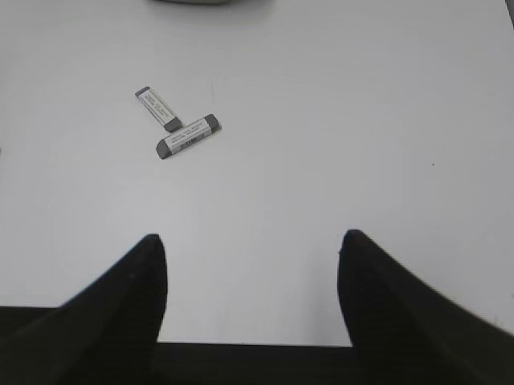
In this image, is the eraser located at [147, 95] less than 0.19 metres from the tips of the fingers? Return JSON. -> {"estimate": false}
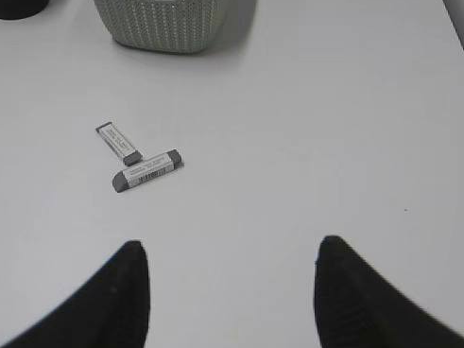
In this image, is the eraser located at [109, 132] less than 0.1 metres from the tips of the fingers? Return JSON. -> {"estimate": false}
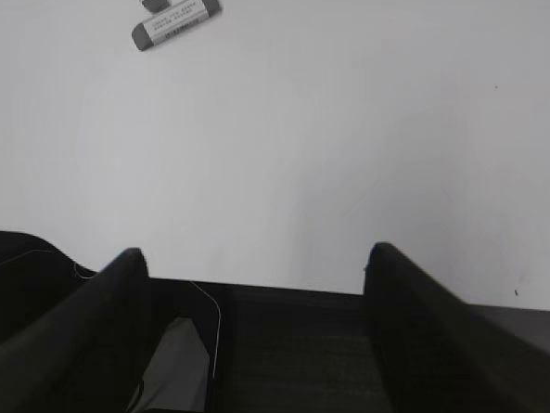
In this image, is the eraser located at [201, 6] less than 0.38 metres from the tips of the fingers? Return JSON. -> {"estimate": true}
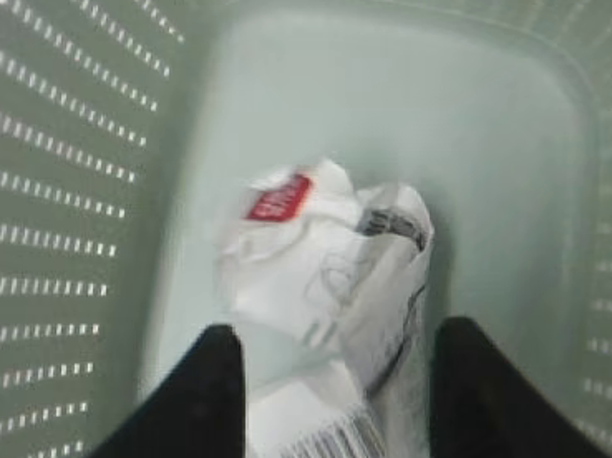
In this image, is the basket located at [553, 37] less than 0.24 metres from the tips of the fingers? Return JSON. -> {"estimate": true}
